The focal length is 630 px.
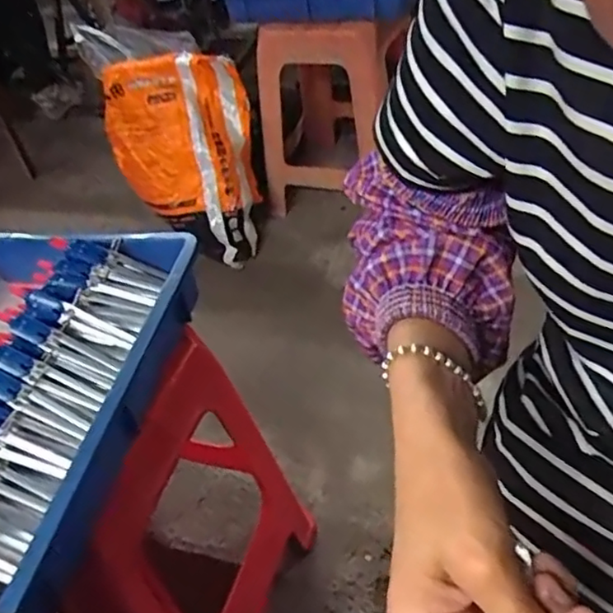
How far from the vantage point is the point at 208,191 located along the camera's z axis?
1.419 meters

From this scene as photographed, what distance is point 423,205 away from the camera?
38.9cm

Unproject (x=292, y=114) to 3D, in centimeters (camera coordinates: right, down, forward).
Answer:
(-3.5, -48.7, 159.0)

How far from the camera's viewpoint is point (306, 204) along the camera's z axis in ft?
5.157

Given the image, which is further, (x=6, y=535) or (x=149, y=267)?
(x=149, y=267)

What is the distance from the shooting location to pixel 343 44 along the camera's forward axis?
50.78 inches

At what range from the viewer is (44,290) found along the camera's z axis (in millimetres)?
621

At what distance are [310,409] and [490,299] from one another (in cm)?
76.9

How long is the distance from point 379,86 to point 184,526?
934 mm

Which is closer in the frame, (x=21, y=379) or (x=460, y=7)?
(x=460, y=7)

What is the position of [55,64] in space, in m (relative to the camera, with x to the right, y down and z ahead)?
(-0.935, -0.901, 2.334)

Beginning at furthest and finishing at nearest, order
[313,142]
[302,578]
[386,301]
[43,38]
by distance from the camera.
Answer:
[43,38] → [313,142] → [302,578] → [386,301]

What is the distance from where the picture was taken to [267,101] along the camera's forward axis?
143.0 cm

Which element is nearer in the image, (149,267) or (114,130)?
(149,267)

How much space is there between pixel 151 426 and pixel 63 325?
5.10 inches

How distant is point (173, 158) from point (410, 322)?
1.187 m

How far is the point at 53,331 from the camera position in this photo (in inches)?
23.47

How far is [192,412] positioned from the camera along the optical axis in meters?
0.654

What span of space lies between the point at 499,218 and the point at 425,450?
0.181 metres

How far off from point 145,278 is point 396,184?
386 mm

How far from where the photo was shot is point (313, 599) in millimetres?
889

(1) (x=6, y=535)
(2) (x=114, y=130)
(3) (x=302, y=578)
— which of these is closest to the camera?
(1) (x=6, y=535)

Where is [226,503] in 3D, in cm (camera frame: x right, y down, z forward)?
(-13.4, 32.9, 104.7)
